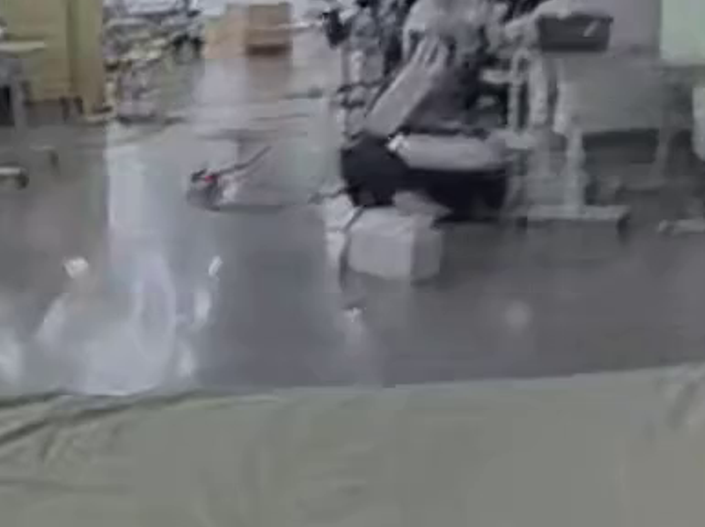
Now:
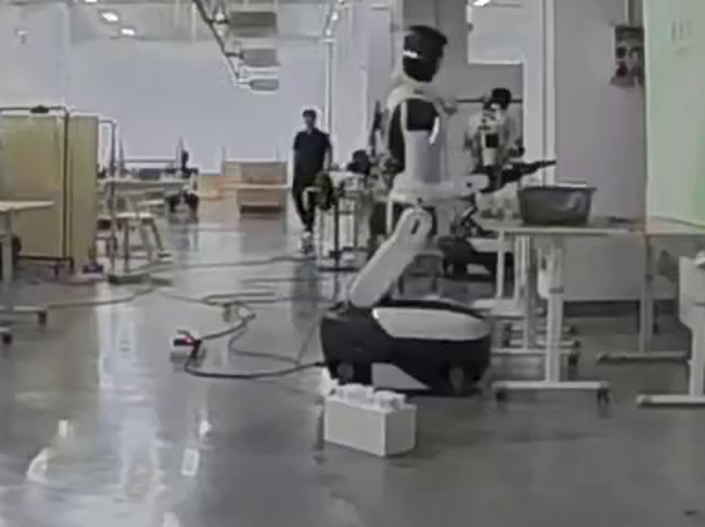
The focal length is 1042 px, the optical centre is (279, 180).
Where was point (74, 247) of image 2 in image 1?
[82, 89]
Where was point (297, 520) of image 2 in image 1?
[322, 347]
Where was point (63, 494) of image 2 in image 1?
[78, 331]
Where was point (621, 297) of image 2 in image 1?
[637, 128]
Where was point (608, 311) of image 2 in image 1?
[625, 143]
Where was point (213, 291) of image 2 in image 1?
[223, 129]
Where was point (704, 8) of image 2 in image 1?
out of view
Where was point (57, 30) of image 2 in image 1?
out of view
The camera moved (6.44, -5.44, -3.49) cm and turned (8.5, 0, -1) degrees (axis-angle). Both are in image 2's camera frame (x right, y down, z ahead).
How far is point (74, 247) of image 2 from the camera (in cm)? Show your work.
Match in image 1: (82, 89)
Lens distortion: small
With the camera's turn undone = (82, 89) rotated by (-8.5, 0, 1) degrees = (83, 240)
Disparity in x = 83 - 74 = 9 px, too small to triangulate
Depth: about 749.3 cm
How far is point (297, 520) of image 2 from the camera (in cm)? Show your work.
Match in image 1: (322, 347)
Lens distortion: too large to triangulate
Depth: about 276.7 cm
